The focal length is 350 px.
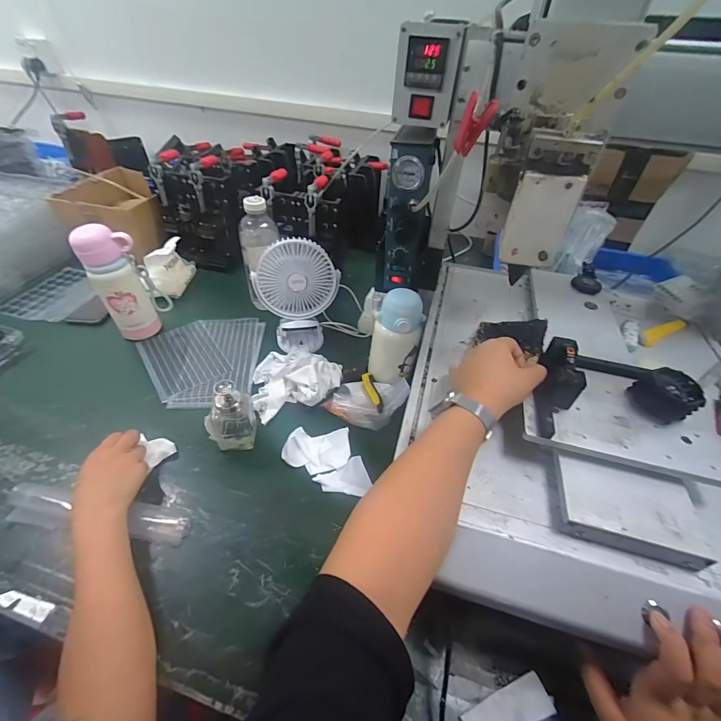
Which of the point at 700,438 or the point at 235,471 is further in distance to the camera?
the point at 235,471

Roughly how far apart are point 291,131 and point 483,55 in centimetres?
90.0

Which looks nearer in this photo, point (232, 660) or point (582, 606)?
point (582, 606)

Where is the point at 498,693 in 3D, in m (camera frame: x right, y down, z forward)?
(0.138, 0.334, 0.353)

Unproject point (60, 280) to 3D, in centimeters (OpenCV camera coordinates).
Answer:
(-72.4, -19.3, 84.9)

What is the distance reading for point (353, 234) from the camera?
3.259ft

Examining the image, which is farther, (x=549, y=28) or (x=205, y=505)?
(x=205, y=505)

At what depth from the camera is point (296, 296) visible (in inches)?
26.34

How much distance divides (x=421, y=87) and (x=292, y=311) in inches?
15.99

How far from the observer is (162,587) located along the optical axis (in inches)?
16.13

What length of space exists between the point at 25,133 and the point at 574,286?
4.921ft

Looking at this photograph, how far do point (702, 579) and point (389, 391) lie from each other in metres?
0.410

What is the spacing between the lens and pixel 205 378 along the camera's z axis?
2.098 feet

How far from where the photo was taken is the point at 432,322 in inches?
22.45

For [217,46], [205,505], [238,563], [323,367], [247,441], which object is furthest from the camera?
[217,46]

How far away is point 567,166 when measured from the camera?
1.095ft

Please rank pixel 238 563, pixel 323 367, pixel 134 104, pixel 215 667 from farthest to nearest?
pixel 134 104 → pixel 323 367 → pixel 238 563 → pixel 215 667

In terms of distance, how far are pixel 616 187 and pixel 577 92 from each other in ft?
1.815

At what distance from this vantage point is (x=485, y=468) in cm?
38.3

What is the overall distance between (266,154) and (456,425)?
97.1 centimetres

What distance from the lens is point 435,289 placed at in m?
0.652

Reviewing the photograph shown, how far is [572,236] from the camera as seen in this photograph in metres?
0.763

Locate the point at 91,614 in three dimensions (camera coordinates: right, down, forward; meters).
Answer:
(-0.262, 0.248, 0.344)
